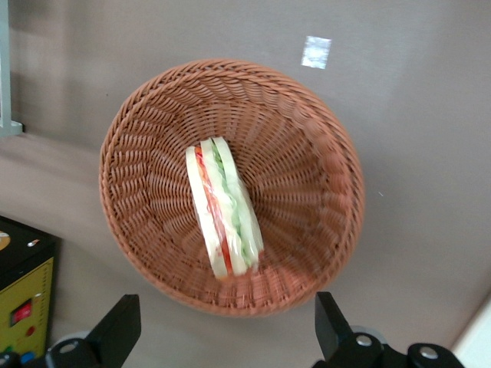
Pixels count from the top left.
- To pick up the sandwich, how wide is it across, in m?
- 0.056 m.
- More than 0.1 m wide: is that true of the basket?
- Yep.
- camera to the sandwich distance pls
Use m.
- 0.288 m.
